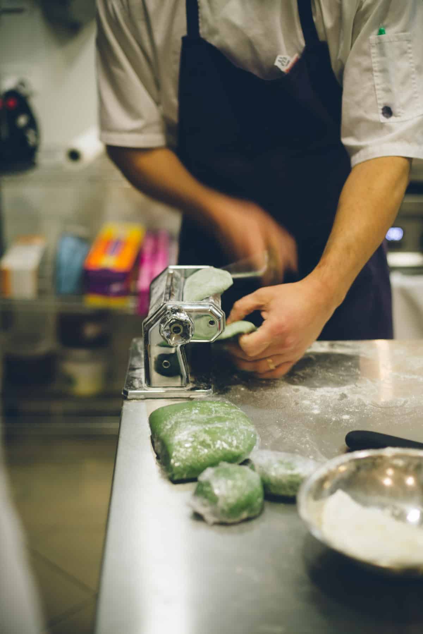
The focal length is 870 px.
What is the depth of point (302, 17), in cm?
103.2
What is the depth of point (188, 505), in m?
0.70
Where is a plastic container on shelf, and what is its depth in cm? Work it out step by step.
Pixel: (84, 370)
Opposite edges: (60, 372), (109, 369)
Size in the image = sqrt((109 - 60)^2 + (372 - 369)^2) = 49 px
True size ≈ 10.7 cm
Distance = focal length * true size / size in the image = 870 * 10.7 / 49 = 190.0 cm
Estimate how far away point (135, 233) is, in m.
1.84
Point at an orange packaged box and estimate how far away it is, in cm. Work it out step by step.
Pixel: (113, 263)
Opposite edges: (99, 305), (126, 222)
Size in the image = sqrt((126 - 99)^2 + (305 - 222)^2) = 87 px
True size ≈ 17.5 cm
Distance = focal length * true size / size in the image = 870 * 17.5 / 87 = 175.0 cm
